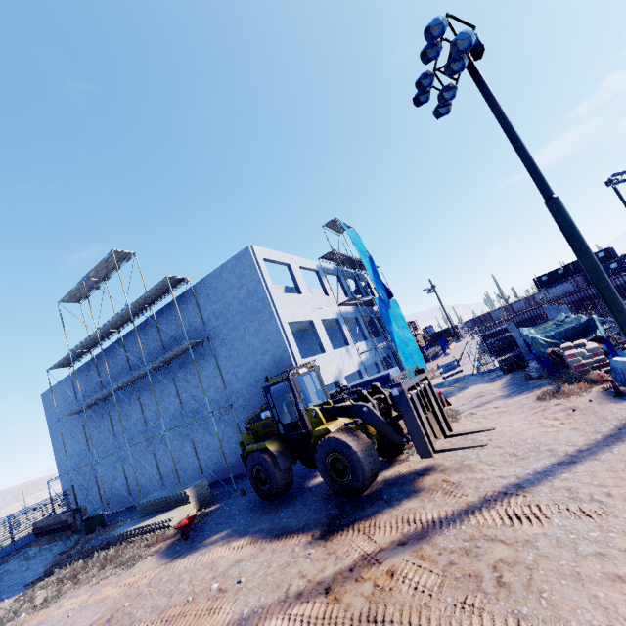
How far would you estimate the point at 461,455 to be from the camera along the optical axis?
945cm

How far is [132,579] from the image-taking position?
32.6 ft

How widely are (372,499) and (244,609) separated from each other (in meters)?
4.10

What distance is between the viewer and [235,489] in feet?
50.8

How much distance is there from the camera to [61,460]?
28.2m

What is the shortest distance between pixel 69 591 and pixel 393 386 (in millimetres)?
13774

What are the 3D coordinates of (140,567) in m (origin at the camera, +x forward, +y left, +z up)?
(10.69, 5.89, -8.70)

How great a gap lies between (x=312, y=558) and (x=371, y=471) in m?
2.70

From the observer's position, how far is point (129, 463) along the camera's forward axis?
23219mm

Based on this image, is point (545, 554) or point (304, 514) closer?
point (545, 554)

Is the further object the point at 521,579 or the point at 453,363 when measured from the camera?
the point at 453,363

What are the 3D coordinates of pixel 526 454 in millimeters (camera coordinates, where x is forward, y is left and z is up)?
(8180, -5585, -3694)

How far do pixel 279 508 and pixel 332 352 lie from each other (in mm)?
10208

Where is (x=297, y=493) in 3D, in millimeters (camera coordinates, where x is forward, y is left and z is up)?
(11812, 572, -6811)

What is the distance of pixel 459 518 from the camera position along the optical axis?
6.45 m

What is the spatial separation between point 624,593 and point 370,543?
14.1ft

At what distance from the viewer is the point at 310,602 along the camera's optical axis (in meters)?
5.82

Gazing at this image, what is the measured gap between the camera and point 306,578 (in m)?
6.60

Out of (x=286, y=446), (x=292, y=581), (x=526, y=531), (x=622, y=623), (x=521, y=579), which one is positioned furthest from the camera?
(x=286, y=446)

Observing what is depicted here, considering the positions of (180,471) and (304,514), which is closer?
(304,514)

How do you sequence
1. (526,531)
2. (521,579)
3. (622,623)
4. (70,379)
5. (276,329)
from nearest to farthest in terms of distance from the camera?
(622,623) < (521,579) < (526,531) < (276,329) < (70,379)

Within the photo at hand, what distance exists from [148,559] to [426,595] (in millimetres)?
10698

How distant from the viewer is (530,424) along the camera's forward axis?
32.2 ft
